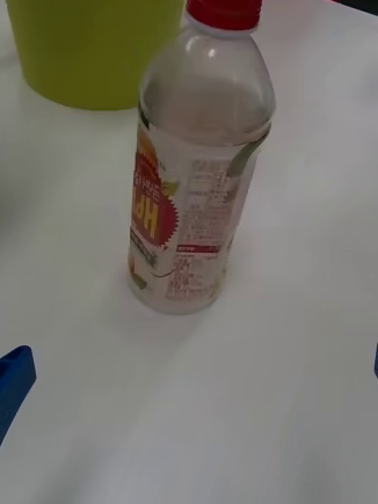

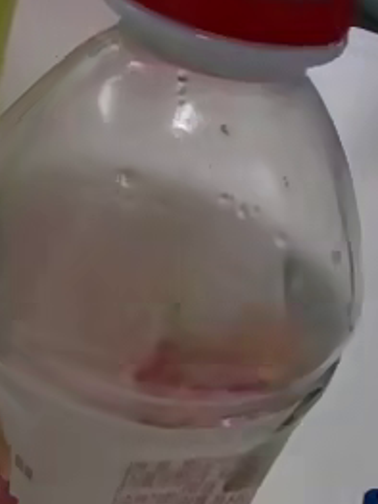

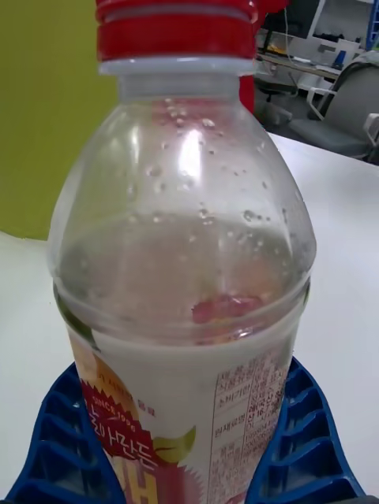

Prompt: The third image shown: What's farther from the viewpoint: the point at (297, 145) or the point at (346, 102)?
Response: Probably the point at (346, 102).

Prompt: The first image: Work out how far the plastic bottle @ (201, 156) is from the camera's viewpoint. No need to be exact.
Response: 210 mm or so.

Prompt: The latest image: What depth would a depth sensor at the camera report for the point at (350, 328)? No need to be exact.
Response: Roughly 278 mm.

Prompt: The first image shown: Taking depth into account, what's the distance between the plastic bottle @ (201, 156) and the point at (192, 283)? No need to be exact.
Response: Looks like 99 mm.

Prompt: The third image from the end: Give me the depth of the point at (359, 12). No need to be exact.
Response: The point at (359, 12) sits about 750 mm away.

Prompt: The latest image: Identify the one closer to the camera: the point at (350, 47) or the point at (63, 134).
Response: It's the point at (63, 134).

